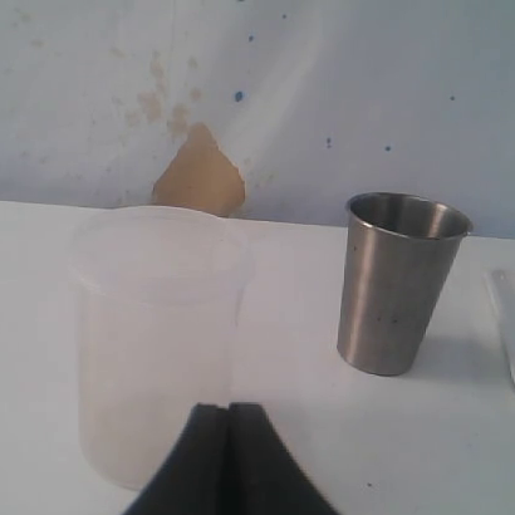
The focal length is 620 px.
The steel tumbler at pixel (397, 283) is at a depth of 42.5 cm.
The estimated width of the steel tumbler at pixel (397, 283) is 6.8 cm.
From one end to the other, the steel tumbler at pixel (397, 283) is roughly 13.9 cm.
